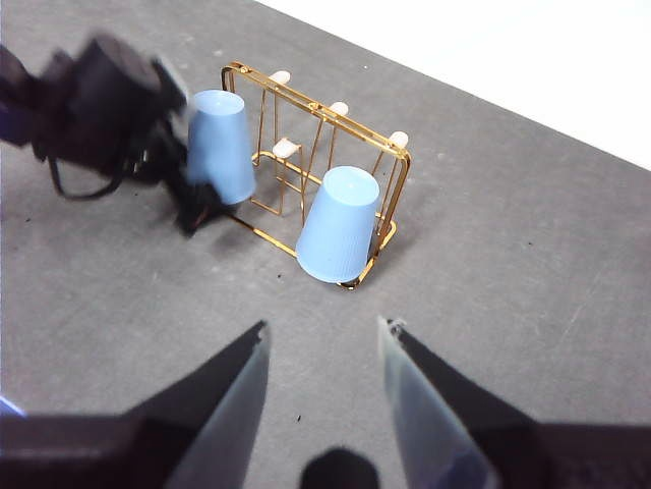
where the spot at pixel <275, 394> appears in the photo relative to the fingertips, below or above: below
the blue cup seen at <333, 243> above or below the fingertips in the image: above
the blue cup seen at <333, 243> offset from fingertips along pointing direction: 31.2 cm
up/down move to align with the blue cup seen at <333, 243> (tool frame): down by 9.5 cm
